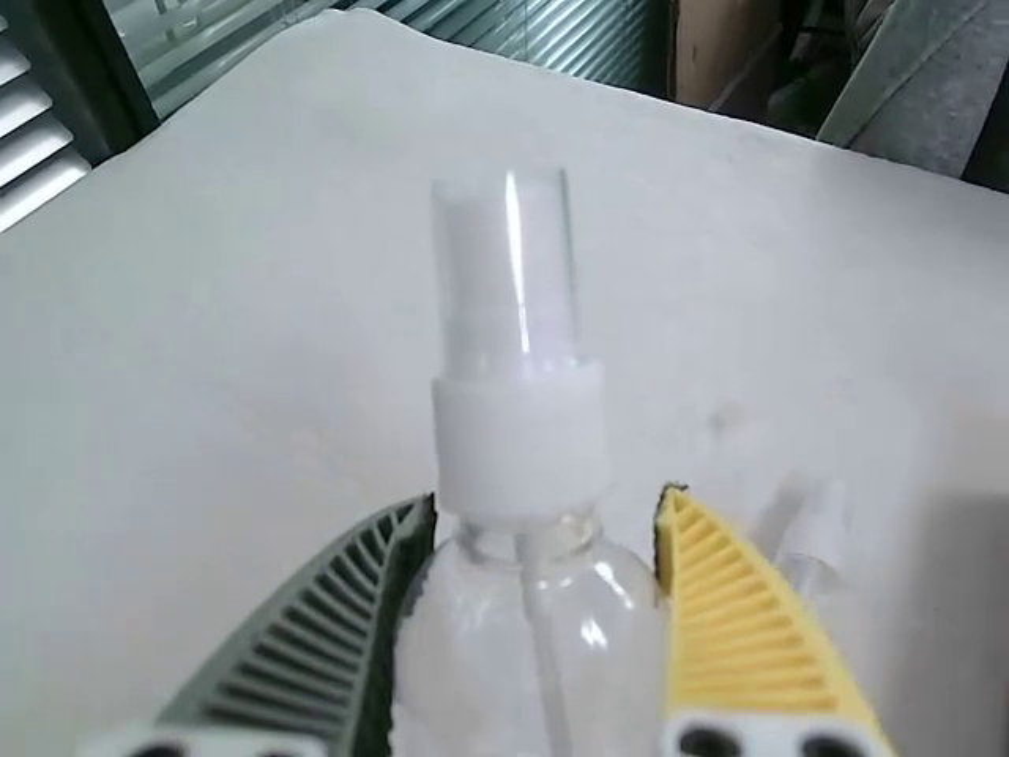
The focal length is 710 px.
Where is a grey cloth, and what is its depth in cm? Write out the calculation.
Pixel: (916, 101)
Opposite edges: (862, 60), (995, 92)
Span in the image = √((995 − 862)² + (92 − 60)²) = 137 px
Actual span ≈ 7.3 cm
Depth = focal length × actual span ÷ span in the image = 710 × 7.3 ÷ 137 = 37.8 cm
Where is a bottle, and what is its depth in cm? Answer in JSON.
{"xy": [530, 639], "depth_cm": 12.3}
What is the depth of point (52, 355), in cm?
35.9
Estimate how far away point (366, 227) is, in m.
0.409
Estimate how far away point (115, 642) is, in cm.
27.0
